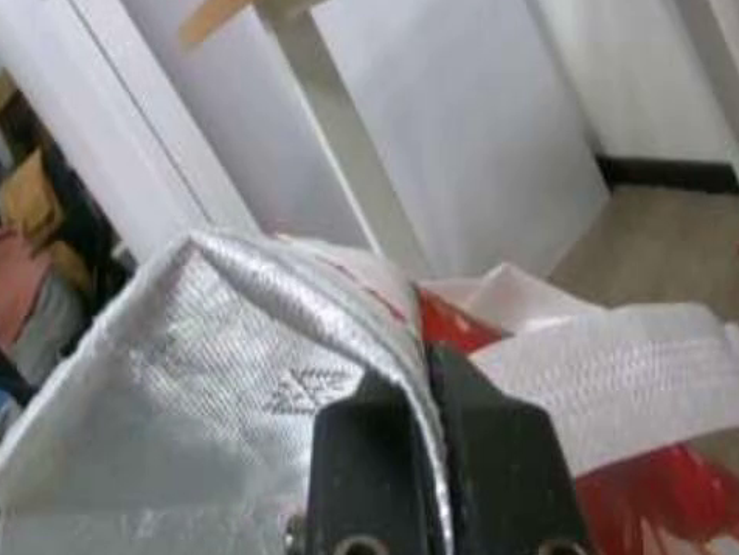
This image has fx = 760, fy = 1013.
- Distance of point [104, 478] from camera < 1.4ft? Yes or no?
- yes
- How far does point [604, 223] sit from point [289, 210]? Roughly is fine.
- Roughly 2ft.
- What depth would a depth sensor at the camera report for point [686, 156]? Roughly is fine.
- About 5ft from the camera.
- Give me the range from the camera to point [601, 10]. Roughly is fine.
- Roughly 4ft from the viewpoint.
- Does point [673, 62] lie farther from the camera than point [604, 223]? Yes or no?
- no
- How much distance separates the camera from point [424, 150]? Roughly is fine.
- About 5ft from the camera.
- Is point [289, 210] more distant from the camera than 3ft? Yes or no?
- yes
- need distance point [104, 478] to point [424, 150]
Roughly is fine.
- I'd say 4ft.
